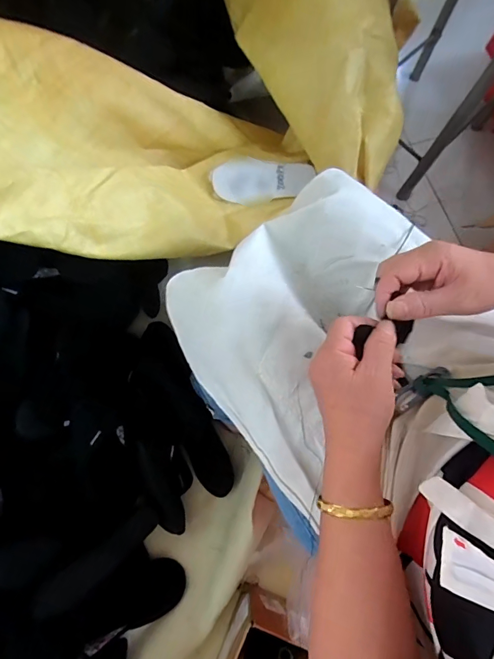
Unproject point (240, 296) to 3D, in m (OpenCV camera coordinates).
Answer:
(-0.007, -0.037, 0.451)

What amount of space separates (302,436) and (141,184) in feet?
1.651

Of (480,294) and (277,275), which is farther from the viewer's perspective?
(277,275)

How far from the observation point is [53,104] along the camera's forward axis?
659 mm

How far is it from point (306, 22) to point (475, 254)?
536 mm

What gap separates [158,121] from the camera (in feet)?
2.460

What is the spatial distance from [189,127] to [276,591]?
0.910 metres

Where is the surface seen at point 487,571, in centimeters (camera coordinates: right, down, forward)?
(11.5, 11.6, 19.0)

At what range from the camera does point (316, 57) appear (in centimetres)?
64.8

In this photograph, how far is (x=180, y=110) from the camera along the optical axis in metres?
0.754

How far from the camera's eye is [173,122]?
2.482ft

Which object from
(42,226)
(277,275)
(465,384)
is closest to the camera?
(465,384)

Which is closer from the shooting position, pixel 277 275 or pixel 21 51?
pixel 277 275

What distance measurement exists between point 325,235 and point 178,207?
0.311m

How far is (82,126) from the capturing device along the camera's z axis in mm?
691

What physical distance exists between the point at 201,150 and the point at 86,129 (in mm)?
217

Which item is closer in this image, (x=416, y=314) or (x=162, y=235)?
(x=416, y=314)

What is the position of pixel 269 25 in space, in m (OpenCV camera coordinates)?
(0.040, -0.530, 0.696)

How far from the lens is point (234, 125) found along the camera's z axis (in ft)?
2.656

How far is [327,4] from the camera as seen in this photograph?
622 mm

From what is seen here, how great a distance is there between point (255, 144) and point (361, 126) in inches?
8.69

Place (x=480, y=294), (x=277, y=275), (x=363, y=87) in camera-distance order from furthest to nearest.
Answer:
(x=363, y=87) > (x=277, y=275) > (x=480, y=294)

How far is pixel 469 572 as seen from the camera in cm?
20.1
